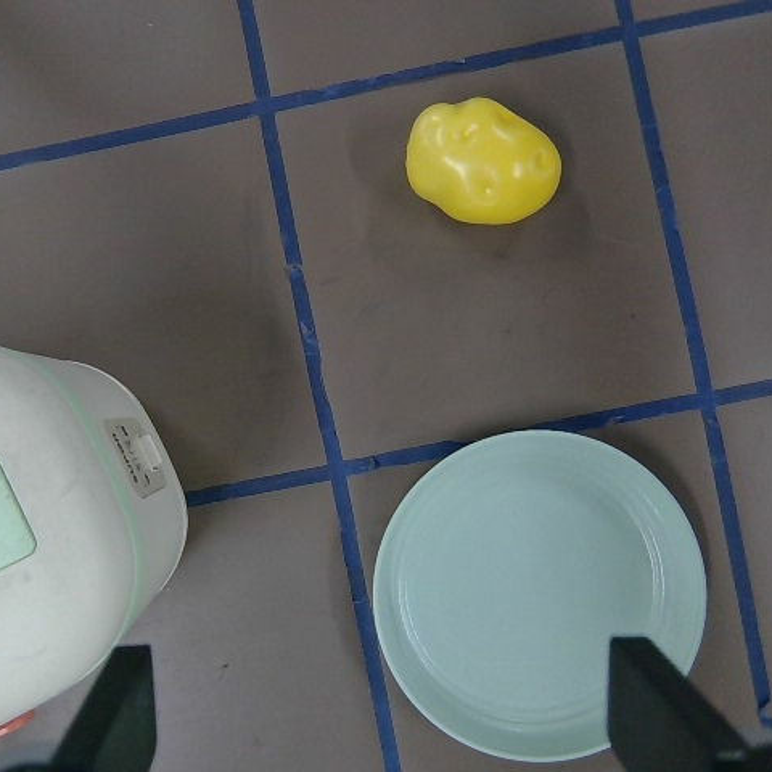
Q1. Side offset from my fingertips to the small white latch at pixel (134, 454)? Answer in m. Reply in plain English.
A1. I need to move sideways to line up with the small white latch at pixel (134, 454), and the move is 0.109 metres to the left.

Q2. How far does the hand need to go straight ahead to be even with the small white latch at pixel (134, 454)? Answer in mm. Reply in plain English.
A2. Looking down the gripper's axis, the fingertips are behind the small white latch at pixel (134, 454) by 225 millimetres.

